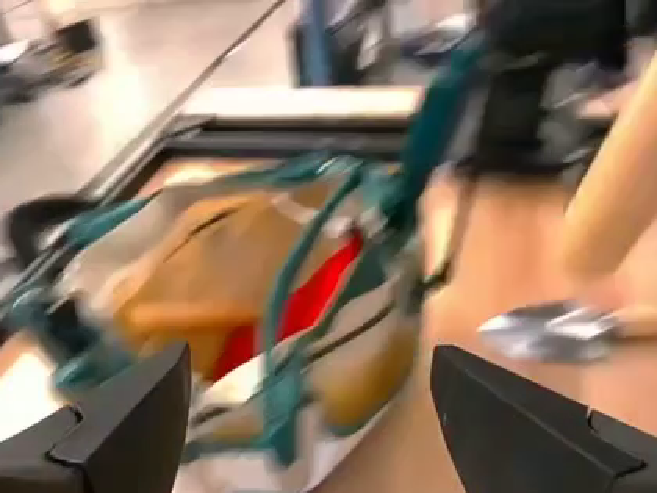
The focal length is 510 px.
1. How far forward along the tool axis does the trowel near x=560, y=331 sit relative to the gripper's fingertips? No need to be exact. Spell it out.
twenty centimetres
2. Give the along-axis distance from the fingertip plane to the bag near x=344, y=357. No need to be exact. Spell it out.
nine centimetres
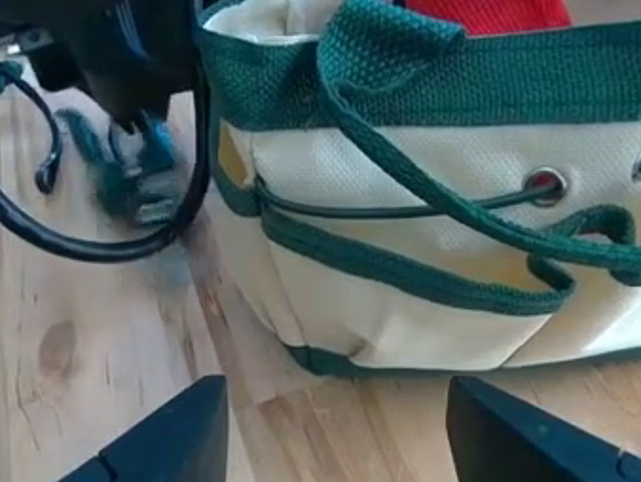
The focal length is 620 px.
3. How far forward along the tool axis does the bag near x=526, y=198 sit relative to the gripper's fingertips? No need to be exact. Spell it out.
five centimetres
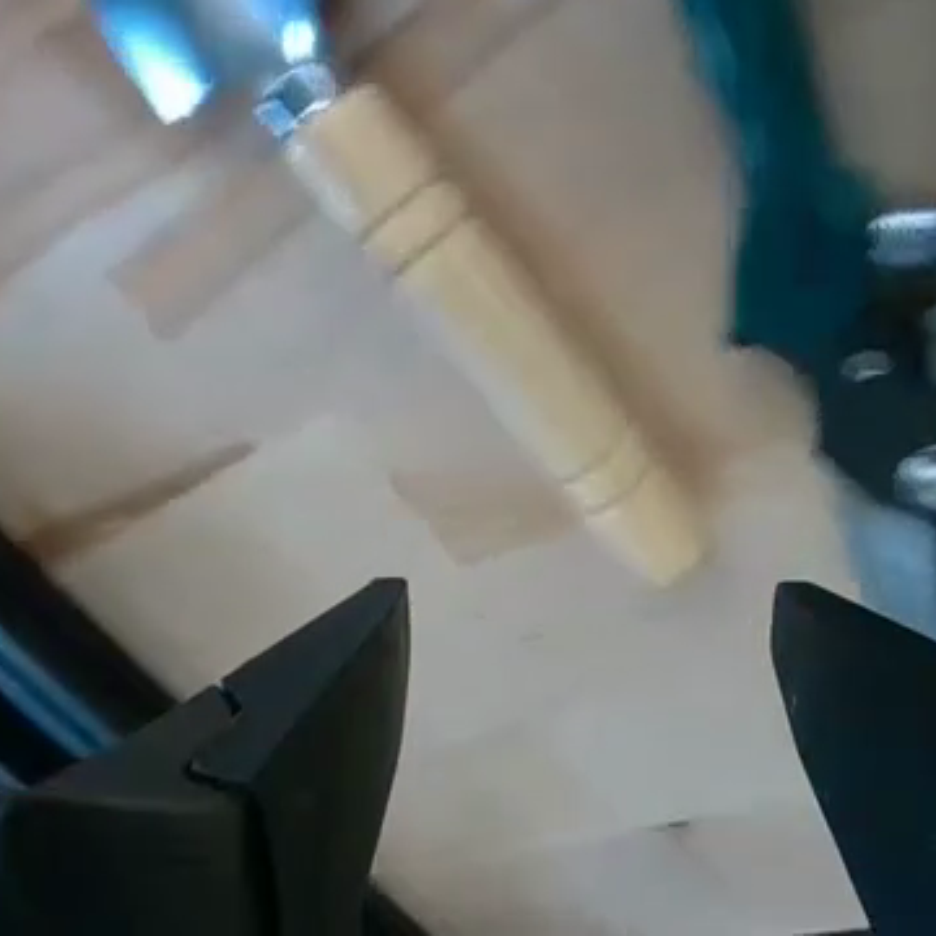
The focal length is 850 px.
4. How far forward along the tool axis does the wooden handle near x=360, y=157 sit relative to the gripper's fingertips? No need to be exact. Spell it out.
four centimetres
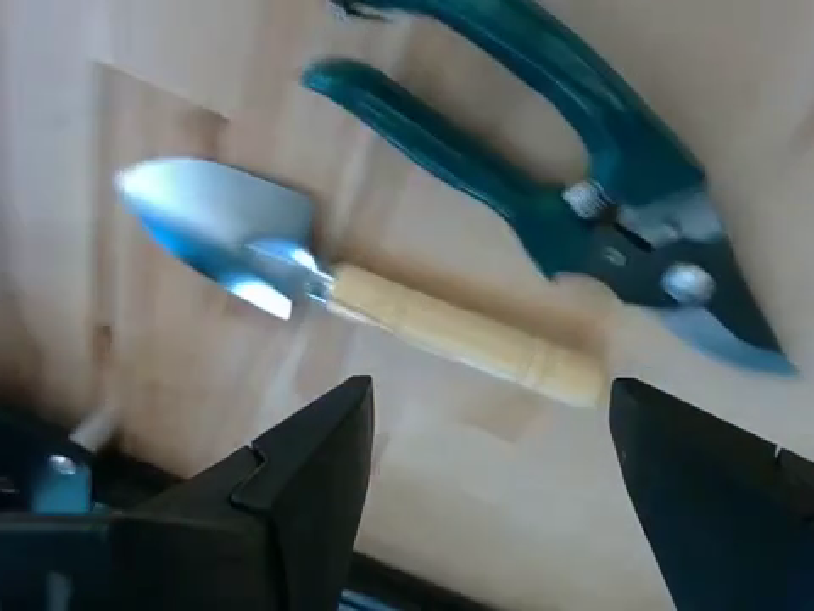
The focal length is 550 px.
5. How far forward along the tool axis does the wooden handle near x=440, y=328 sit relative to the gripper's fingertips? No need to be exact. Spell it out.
seven centimetres
